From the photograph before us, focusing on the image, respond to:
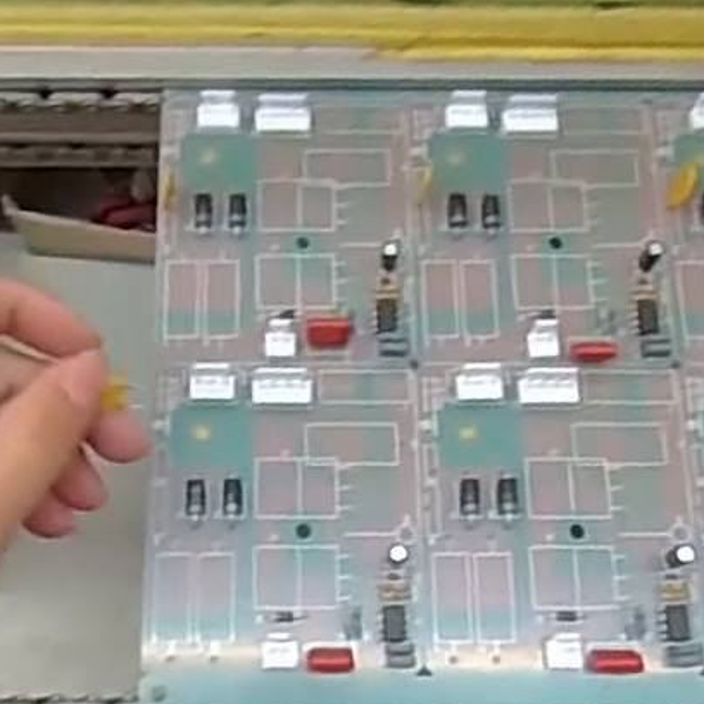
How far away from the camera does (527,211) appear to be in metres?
0.33

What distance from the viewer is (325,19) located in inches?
13.38

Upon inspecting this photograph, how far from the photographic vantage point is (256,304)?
0.32 m

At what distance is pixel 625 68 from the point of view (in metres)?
0.35

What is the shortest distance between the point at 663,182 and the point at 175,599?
0.18m

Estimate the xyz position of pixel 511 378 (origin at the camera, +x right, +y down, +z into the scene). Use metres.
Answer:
(0.044, 0.008, 0.314)

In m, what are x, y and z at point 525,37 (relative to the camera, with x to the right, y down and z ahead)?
(0.051, -0.093, 0.344)

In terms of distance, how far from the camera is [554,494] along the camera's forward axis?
30.6 cm

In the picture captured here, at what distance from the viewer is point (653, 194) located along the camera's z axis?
1.108ft

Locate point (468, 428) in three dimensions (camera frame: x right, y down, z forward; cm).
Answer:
(3.2, 2.1, 31.1)

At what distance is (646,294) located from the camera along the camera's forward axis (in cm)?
32.6

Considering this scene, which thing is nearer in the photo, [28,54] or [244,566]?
[244,566]

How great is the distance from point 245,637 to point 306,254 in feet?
0.36

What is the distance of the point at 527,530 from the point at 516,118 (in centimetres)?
12.3

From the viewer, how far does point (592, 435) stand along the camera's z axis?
31.3cm

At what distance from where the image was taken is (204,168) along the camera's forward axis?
33.0cm

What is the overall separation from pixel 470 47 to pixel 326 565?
0.524ft

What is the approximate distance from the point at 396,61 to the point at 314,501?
134mm

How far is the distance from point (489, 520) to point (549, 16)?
0.500 feet
